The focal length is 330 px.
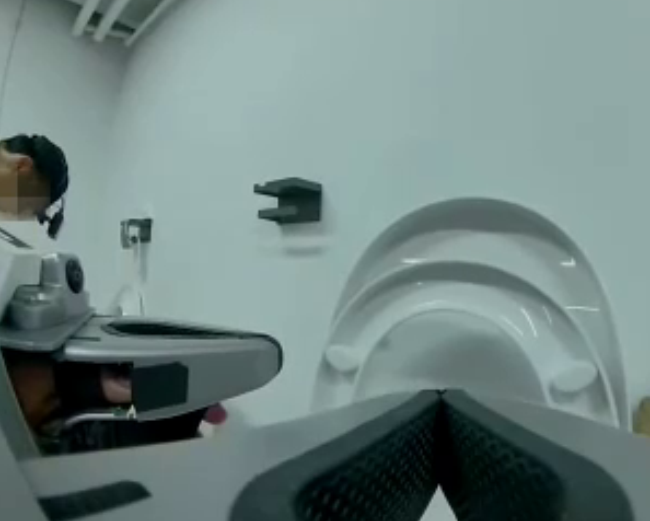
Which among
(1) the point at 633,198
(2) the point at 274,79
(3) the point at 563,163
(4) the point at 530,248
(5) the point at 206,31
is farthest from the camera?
(5) the point at 206,31

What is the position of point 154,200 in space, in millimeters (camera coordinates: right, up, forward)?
(-826, 270, 1612)

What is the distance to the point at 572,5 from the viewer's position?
42.8cm

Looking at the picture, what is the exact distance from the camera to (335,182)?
0.829 m

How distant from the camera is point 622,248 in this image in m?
0.395

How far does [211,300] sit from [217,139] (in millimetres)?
576

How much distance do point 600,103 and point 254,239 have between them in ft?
3.151

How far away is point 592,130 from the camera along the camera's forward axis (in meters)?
0.424

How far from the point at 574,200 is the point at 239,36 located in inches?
53.31

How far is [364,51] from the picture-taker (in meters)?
0.786

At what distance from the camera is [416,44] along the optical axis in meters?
0.679

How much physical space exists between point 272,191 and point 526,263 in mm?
674

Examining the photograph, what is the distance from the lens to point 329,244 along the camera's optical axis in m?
0.840

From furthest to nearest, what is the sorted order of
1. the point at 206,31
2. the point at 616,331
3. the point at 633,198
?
the point at 206,31 → the point at 633,198 → the point at 616,331

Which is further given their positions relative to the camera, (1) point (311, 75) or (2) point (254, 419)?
(2) point (254, 419)

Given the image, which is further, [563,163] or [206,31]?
[206,31]

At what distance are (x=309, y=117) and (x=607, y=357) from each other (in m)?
0.895

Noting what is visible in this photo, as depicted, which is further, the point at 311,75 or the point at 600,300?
the point at 311,75

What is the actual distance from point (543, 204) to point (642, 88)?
0.295 meters

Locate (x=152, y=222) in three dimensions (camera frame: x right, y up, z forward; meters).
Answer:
(-0.831, 0.169, 1.616)

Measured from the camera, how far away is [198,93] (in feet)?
4.562

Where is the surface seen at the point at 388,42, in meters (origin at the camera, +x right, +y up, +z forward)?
(0.128, 0.551, 0.735)

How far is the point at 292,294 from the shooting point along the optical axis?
93.0 cm
